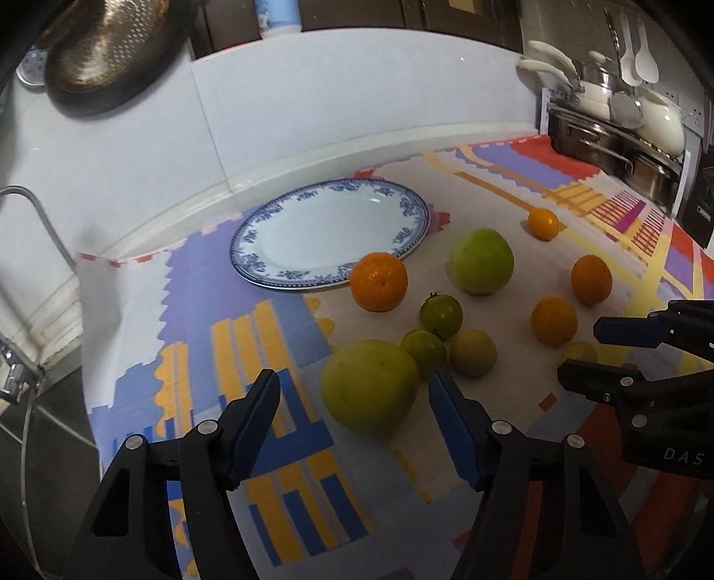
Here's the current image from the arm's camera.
**Trimming a strip off just one side edge, which side, left or right, would you crop to cut out the green apple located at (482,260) but keep the large yellow-green fruit located at (370,379)?**
Right

**Suppose a radar at the camera lens pinged once. Would the echo off the large yellow-green fruit located at (370,379) arrive before the echo off the green apple?**
Yes

**If the green apple tows the large yellow-green fruit located at (370,379) behind it, which way is the pair heading in the image, right or left?**
Right

**With two side-by-side cameras at this spot, which would have the bigger pixel offset between views: the green apple or the large yellow-green fruit located at (370,379)?**
The large yellow-green fruit

